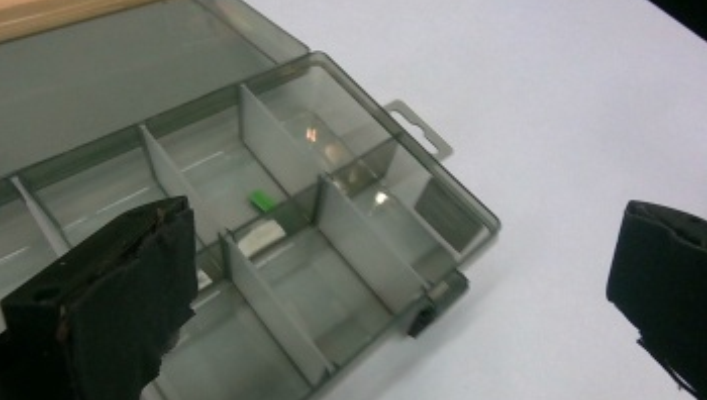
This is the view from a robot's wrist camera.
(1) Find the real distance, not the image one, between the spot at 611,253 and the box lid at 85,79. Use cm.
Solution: About 30.6 cm apart.
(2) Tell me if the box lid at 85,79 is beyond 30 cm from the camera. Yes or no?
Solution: No
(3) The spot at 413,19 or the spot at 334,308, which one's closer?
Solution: The spot at 334,308 is closer.
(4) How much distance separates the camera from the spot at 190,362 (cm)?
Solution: I'd estimate 17.5 cm.
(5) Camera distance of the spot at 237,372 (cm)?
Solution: Its depth is about 17.7 cm.
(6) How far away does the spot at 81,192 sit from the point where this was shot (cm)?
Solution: It's about 20.0 cm away.
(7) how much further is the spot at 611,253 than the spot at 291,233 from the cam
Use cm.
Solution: About 3.8 cm.
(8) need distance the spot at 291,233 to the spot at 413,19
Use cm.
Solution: My estimate is 20.5 cm.
